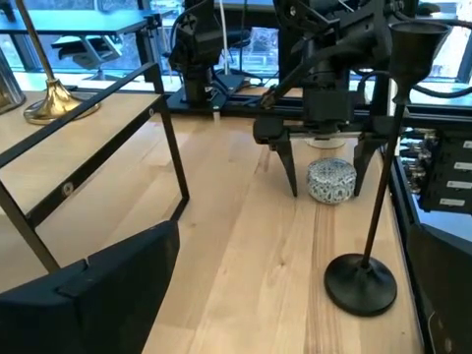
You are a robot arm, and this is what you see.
The lateral shift required before the jaws line up with the black stemmed holder located at (369, 265) is 9.0 cm right.
The gripper, to aim squarely at the black stemmed holder located at (369, 265), must move in the image down.
The approach depth from the fingertips to the black stemmed holder located at (369, 265) is about 15.9 cm.
